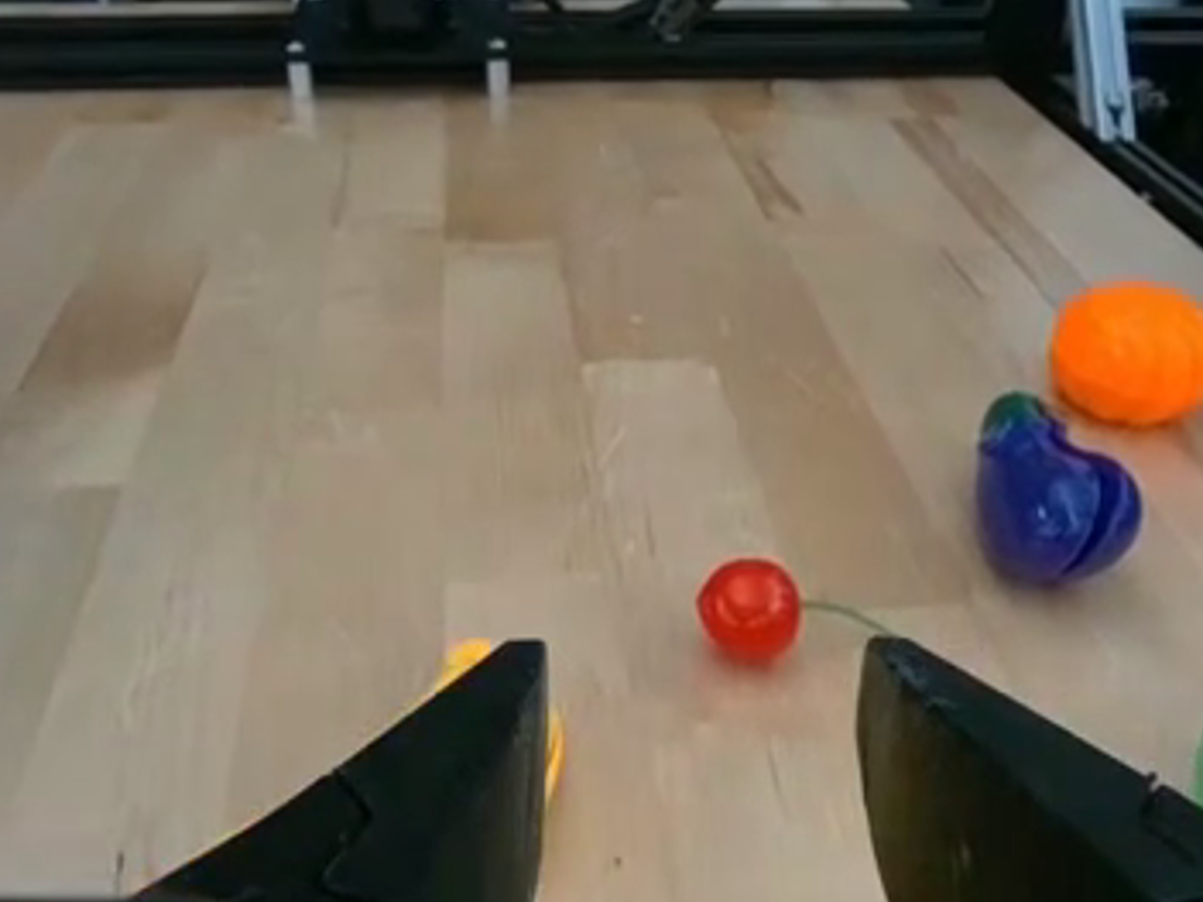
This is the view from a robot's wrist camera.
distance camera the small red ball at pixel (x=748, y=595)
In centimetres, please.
Roughly 26.5 centimetres from the viewpoint.
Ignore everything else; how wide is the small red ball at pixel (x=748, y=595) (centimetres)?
My estimate is 2.4 centimetres.
